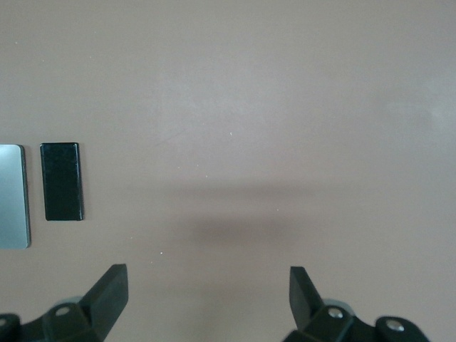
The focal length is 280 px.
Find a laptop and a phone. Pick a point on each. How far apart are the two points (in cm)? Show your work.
Laptop: pixel (13, 197), depth ≈ 54.5 cm
Phone: pixel (61, 181), depth ≈ 54.9 cm
Difference in the image plane ≈ 10.0 cm
Depth difference = 54.9 - 54.5 = 0.4 cm
Distance = sqrt(difference in the image plane^2 + depth difference^2) = sqrt(10.0^2 + 0.4^2) = 10.0 cm
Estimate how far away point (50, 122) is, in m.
0.54
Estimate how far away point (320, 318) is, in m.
0.10
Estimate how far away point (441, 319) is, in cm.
60.2
